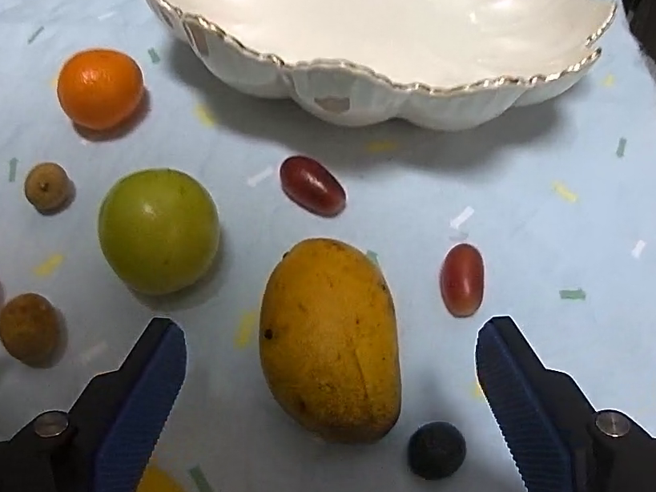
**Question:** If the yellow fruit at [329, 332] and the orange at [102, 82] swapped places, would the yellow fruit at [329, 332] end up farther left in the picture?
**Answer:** yes

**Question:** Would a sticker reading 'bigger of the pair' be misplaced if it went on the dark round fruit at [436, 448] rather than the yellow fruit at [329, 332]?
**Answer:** yes

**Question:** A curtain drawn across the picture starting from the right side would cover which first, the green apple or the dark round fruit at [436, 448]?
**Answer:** the dark round fruit

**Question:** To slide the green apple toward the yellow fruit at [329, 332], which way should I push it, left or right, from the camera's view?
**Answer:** right

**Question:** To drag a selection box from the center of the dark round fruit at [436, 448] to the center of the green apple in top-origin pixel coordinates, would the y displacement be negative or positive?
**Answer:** negative

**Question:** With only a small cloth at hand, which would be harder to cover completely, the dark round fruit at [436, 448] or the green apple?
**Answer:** the green apple

